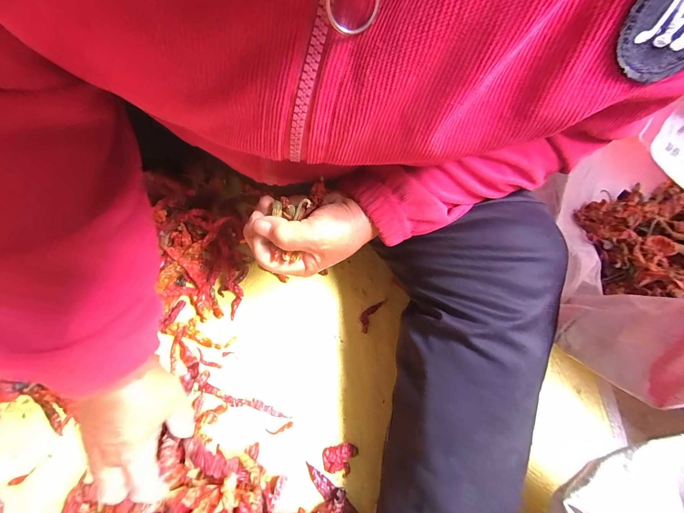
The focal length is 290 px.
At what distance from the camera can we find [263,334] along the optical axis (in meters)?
0.35

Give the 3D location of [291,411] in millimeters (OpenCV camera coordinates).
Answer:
(-53, 165, 307)

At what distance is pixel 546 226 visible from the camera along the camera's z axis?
0.24m

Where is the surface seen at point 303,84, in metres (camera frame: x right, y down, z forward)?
(-0.017, -0.076, 0.127)

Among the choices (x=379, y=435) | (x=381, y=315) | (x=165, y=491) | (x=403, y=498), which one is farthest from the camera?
(x=381, y=315)

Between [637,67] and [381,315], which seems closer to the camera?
[637,67]

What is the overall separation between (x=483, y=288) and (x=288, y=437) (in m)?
0.24

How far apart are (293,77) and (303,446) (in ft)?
1.07

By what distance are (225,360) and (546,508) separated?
324mm

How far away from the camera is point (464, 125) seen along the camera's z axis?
0.13m

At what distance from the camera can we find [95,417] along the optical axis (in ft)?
0.71

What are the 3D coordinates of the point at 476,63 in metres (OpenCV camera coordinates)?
(0.052, -0.076, 0.112)

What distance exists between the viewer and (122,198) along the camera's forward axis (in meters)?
0.21

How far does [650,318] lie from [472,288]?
0.506 ft

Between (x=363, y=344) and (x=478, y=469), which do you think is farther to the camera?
(x=363, y=344)

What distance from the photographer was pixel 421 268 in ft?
0.84

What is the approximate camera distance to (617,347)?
9.34 inches

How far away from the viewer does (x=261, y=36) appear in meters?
0.11

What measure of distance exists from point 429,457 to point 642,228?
0.44 m

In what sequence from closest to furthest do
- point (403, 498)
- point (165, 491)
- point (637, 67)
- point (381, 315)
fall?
1. point (637, 67)
2. point (403, 498)
3. point (165, 491)
4. point (381, 315)

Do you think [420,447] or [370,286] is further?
[370,286]

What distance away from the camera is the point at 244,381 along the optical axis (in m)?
0.32

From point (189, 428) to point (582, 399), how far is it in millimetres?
419
